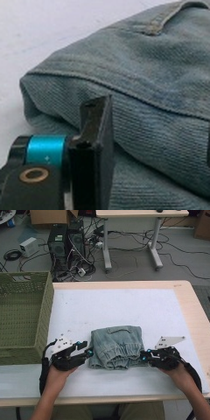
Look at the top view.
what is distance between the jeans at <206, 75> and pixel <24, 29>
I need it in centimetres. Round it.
roughly 18 centimetres
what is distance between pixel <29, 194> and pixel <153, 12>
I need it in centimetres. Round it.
roughly 17 centimetres
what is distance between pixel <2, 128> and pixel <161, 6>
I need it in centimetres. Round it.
roughly 13 centimetres
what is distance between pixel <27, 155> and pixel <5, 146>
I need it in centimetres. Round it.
roughly 10 centimetres
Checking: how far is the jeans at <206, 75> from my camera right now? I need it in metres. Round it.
roughly 0.14 metres
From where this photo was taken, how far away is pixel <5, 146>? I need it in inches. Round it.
roughly 7 inches
